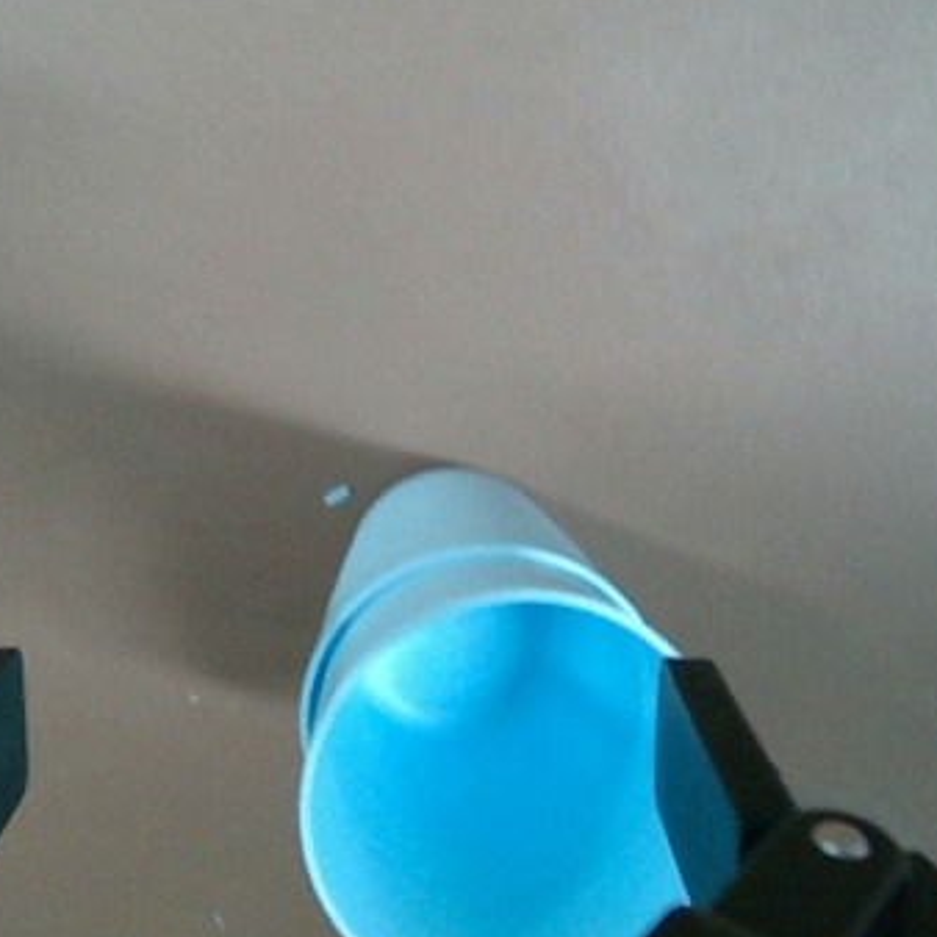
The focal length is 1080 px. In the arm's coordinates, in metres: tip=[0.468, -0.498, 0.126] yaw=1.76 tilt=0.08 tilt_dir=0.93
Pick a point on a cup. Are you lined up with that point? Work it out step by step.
Cup: at (478, 824)
Spot straight below the gripper: (344, 656)
Gap right in the image ≈ 0.028 m
Gap up in the image ≈ -0.063 m
Image right, in the arm's axes = (cos(yaw), sin(yaw)) = (cos(1.76), sin(1.76)) = (-0.188, 0.982)
Image up, in the arm's axes = (-sin(yaw), cos(yaw)) = (-0.982, -0.188)
Move = gap right · image right + gap up · image up = 0.028 · (-0.188, 0.982) + (-0.063) · (-0.982, -0.188) = (0.057, 0.039) m
Goal = tip + move = (0.468, -0.498) + (0.057, 0.039) = (0.525, -0.459) m
Length of the move = √(0.057² + 0.039²) = 0.069 m
Lined up (within 0.02 m)? 0.069 ≥ 0.02, so no
